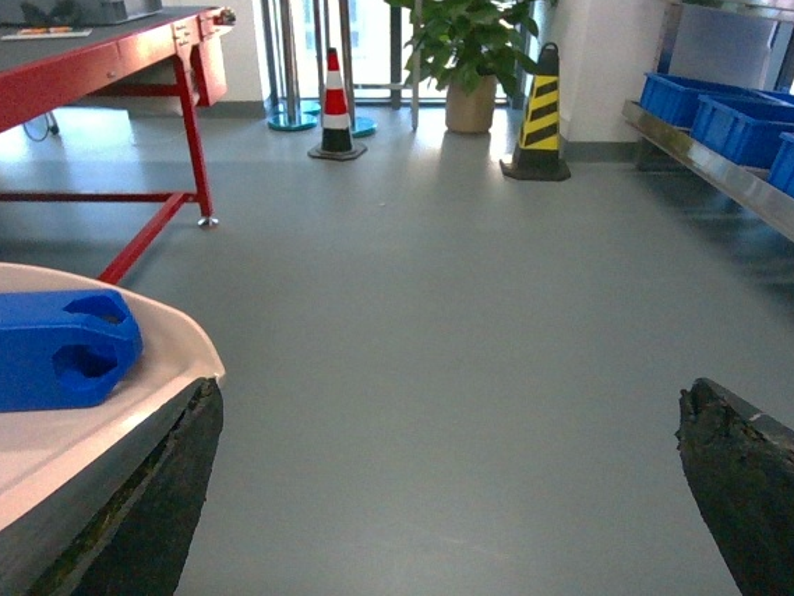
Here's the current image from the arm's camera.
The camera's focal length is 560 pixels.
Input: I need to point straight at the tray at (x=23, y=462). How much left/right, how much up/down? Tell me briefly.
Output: Just 167 millimeters left and 116 millimeters down.
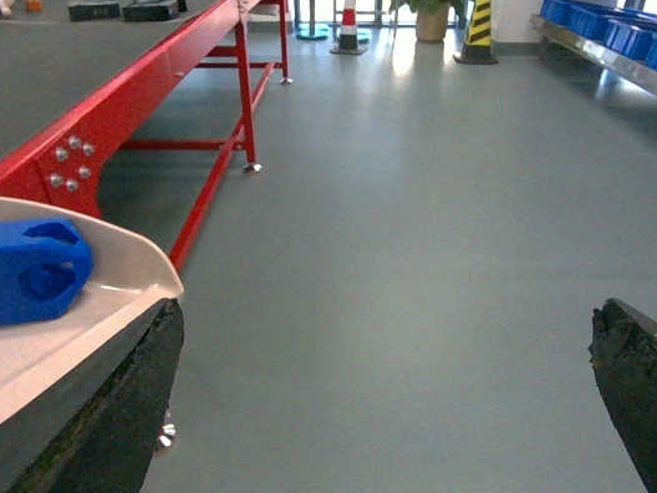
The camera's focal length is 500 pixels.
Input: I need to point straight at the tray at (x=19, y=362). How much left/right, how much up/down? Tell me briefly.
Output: Just 165 millimeters left and 116 millimeters down.
